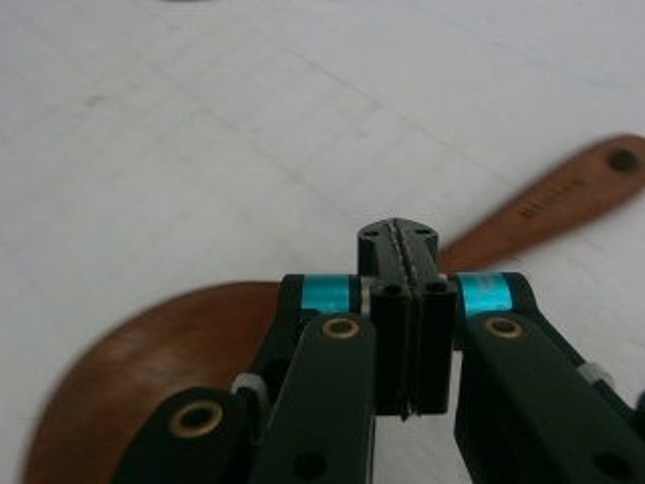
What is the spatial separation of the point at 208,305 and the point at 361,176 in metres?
0.074

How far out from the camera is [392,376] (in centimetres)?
7.4

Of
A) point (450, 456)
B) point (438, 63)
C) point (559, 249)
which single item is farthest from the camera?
point (438, 63)

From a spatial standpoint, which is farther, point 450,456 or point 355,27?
point 355,27

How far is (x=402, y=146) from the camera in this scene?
168 mm

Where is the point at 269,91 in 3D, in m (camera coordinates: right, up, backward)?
(-0.023, 0.066, -0.193)

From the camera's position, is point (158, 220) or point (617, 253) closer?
point (617, 253)

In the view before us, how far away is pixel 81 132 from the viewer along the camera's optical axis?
0.653 feet

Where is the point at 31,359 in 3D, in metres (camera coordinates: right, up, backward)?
(-0.096, -0.039, -0.150)

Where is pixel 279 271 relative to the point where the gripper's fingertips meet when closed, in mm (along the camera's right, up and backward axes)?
(-30, -4, -40)

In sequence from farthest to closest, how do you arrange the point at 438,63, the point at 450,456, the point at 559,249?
1. the point at 438,63
2. the point at 559,249
3. the point at 450,456

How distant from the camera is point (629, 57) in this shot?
0.173 metres

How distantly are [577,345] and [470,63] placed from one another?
0.405 ft

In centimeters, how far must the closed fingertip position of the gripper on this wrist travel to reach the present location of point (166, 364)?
6.3

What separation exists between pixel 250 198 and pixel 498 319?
11.8 cm

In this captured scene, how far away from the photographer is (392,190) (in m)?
0.160

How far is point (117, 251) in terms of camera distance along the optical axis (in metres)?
0.166

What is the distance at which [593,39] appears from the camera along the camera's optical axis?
180 millimetres

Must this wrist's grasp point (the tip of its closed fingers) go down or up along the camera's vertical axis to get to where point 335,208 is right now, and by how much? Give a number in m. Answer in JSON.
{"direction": "up", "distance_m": 0.018}

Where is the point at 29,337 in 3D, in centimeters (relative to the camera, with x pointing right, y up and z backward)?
(-10.0, -3.3, -15.5)

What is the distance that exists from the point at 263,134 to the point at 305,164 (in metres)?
0.025

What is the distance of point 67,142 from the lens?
0.198 metres

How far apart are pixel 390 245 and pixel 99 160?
152 mm

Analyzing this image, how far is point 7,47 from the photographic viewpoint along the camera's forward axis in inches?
9.41

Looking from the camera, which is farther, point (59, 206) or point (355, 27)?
point (355, 27)

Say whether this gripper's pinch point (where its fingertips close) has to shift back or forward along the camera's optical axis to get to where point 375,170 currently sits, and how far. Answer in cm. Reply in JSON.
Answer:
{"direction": "forward", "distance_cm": 5.4}

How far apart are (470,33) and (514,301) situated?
0.529 ft
